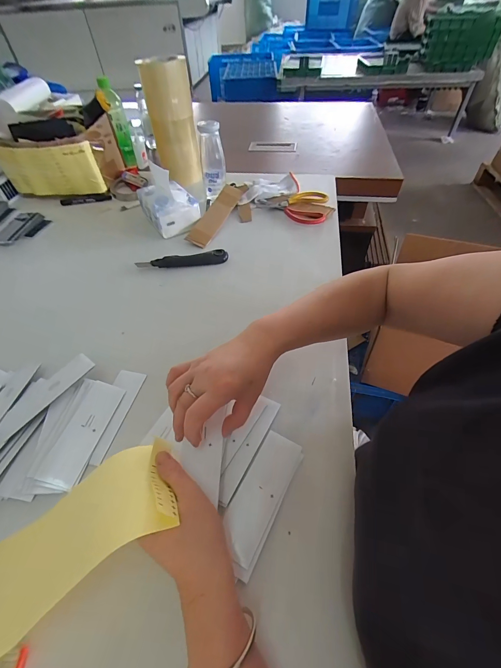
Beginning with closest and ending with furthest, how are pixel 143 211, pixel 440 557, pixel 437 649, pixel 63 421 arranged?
pixel 437 649, pixel 440 557, pixel 63 421, pixel 143 211

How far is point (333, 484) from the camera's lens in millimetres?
334

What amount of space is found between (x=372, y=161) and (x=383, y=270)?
708 millimetres

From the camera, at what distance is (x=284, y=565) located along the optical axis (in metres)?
0.284

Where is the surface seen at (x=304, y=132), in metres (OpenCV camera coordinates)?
(0.200, -0.750, 1.132)

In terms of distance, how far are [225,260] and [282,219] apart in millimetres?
197

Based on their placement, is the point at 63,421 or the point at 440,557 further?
the point at 63,421

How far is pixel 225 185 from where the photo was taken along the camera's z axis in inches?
29.43

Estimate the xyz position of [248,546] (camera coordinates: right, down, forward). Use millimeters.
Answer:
(-2, 218, 287)

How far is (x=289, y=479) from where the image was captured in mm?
331

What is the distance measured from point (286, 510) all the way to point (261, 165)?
40.17 inches

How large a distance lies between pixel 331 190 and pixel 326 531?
34.56 inches

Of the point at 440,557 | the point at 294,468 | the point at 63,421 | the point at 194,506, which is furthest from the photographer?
the point at 63,421

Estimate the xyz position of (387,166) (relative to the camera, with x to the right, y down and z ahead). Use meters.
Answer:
(0.395, -0.478, 0.867)

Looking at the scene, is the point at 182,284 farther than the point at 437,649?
Yes

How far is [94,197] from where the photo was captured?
0.792m

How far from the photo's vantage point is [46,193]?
0.797 m

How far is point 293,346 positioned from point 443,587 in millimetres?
235

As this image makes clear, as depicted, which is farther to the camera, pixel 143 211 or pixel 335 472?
pixel 143 211

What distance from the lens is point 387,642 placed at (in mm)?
186

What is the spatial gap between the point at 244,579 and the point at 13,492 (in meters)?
0.280

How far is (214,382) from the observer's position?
0.289 metres

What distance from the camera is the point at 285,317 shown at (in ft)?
1.142
